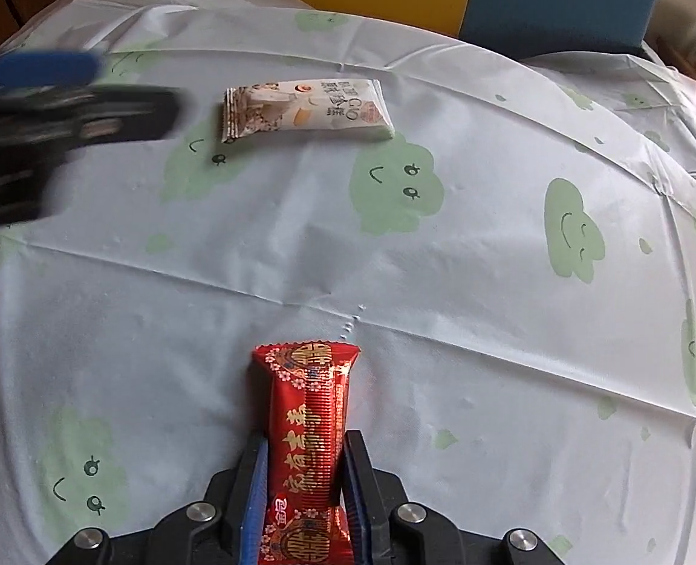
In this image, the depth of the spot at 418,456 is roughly 4.6 in.
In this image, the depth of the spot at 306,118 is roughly 6.7 in.
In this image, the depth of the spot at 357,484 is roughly 3.4 in.
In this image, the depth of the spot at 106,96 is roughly 2.9 in.
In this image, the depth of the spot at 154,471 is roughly 4.1 in.
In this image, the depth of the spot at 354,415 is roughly 4.8 in.
